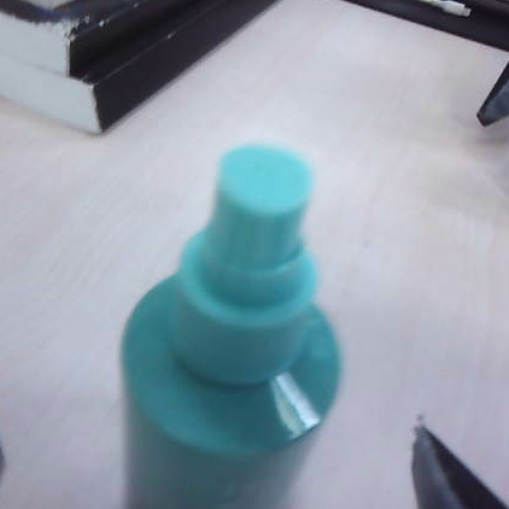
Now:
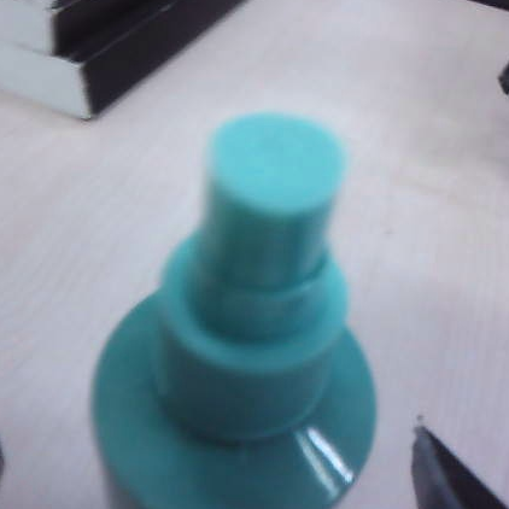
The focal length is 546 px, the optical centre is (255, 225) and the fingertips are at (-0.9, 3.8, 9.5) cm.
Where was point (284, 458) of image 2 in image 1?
[268, 399]
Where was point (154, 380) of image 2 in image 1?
[171, 339]
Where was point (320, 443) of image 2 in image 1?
[295, 391]
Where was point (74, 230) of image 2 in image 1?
[86, 232]
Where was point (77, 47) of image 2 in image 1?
[89, 70]
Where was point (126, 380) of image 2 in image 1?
[148, 340]
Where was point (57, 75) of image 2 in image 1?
[72, 94]
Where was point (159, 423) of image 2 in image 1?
[175, 372]
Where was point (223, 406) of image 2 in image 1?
[224, 354]
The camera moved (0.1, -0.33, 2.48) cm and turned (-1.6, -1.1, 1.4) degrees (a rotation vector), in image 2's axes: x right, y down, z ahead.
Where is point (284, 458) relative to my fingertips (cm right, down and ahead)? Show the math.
Match in image 1: (268, 399)
Lens distortion: small
Corrected for the turn = (268, 399) rotated by (1.6, 1.1, -1.4) degrees = (282, 382)
Shift in y = 382 - 458 = -76 px
Pixels from centre = 382 - 225 = 157 px
Depth = (focal length × move down - pixels from centre × move ahead) / shift = (546 × (-0.33) - 157 × 2.48) / (-76) = (-180.18 - 389.36) / (-76) = -569.54 / (-76) = 7.5 cm
Right of the camera = (x - centre x) × depth / focal length = (284 - 255) × 7.5 / 546 = 0.4 cm
Down from the camera = (y - centre y) × depth / focal length = (458 - 225) × 7.5 / 546 = 3.2 cm
Offset = (right, down, depth) - fingertips = (0.4, 3.2, 7.5) - (-0.9, 3.8, 9.5) = (1.3, -0.6, -2.0) cm
Would closing now pinch that exact spot? maybe
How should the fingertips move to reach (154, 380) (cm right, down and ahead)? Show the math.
Match in image 1: (171, 339)
Lens distortion: small
Corrected for the turn = (171, 339) rotated by (1.6, 1.1, -1.4) degrees = (185, 325)
Shift in y = 325 - 380 = -55 px
Pixels from centre = 325 - 225 = 100 px
Depth = (focal length × move down - pixels from centre × move ahead) / shift = (546 × (-0.33) - 100 × 2.48) / (-55) = (-180.18 - 248) / (-55) = -428.18 / (-55) = 7.8 cm
Right of the camera = (x - centre x) × depth / focal length = (154 - 255) × 7.8 / 546 = -1.4 cm
Down from the camera = (y - centre y) × depth / focal length = (380 - 225) × 7.8 / 546 = 2.2 cm
Offset = (right, down, depth) - fingertips = (-1.4, 2.2, 7.8) - (-0.9, 3.8, 9.5) = (-0.5, -1.6, -1.7) cm
Would closing now pinch that exact spot? no
